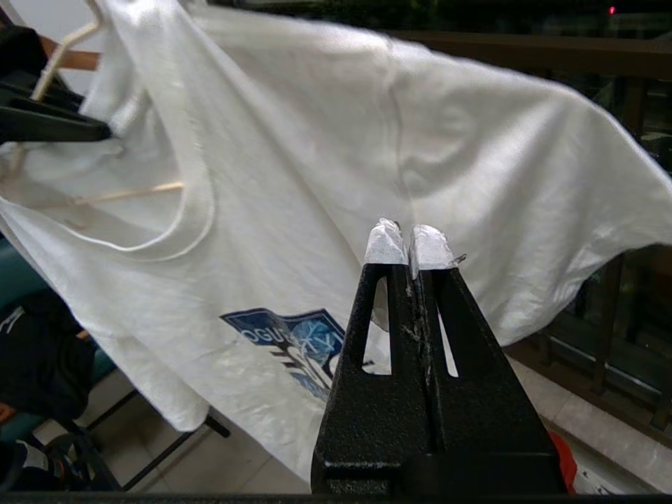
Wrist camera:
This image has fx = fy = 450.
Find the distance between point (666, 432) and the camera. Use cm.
about 84.2 cm
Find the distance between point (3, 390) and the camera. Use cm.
about 84.5 cm
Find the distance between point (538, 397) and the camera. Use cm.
about 100.8 cm
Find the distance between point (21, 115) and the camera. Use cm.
about 28.9 cm
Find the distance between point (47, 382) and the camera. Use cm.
about 88.0 cm
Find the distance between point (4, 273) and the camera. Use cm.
about 98.8 cm
